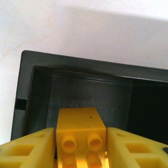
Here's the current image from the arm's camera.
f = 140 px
(1) Quick one: in the hand's frame, is the yellow brick seen at x=78, y=120 up or down from the tool line, and how far, in mm? No need to be exact.
Solution: 11 up
